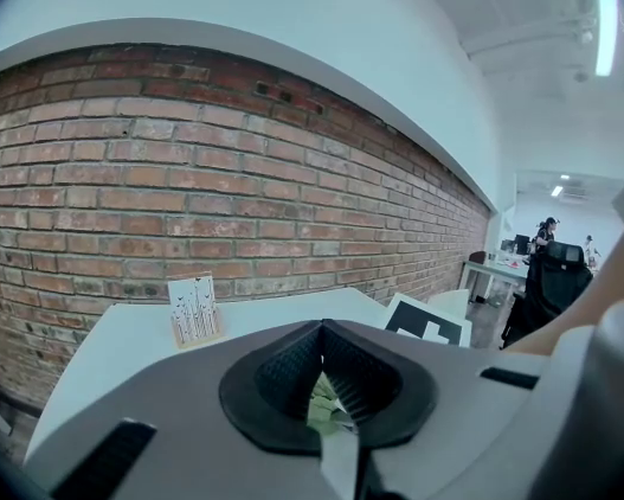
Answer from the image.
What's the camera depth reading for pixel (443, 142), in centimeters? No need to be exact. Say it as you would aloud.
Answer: sixty-two centimetres
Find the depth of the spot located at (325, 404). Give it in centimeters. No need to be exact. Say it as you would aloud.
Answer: nineteen centimetres
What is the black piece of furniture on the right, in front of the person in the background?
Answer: An office chair
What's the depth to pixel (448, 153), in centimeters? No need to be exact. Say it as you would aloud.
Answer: sixty-seven centimetres
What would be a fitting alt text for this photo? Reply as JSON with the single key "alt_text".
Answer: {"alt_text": "Wide-angle view from a gripper over a white table beside a brick wall, with an office area in the background"}
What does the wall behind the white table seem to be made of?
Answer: The wall seems to be made of reddish-brown bricks.
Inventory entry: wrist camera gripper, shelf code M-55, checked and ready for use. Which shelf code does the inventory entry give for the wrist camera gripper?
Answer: M-55
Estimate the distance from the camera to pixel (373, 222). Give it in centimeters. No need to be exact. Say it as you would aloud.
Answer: sixty-nine centimetres
